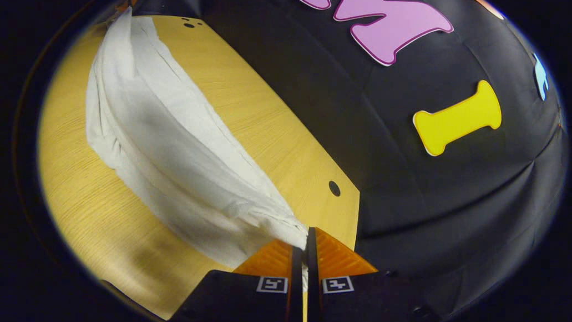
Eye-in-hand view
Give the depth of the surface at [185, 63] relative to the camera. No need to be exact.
14 inches
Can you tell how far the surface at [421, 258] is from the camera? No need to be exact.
15 inches
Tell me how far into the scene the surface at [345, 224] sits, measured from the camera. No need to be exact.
18 inches
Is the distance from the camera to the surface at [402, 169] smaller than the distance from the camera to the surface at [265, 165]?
no
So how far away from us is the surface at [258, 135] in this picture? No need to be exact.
16 inches
